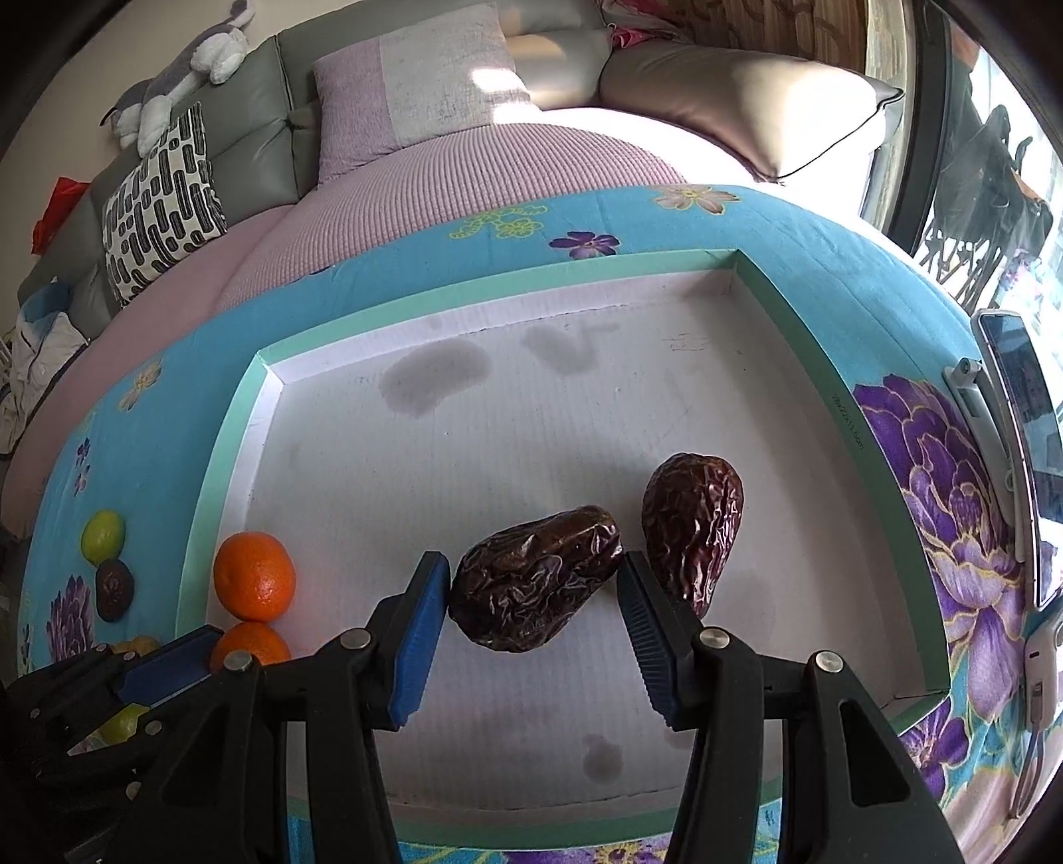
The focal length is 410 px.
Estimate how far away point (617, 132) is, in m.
0.399
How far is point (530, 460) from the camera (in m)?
0.168
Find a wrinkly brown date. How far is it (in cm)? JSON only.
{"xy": [535, 585], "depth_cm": 10.5}
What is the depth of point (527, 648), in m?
0.107
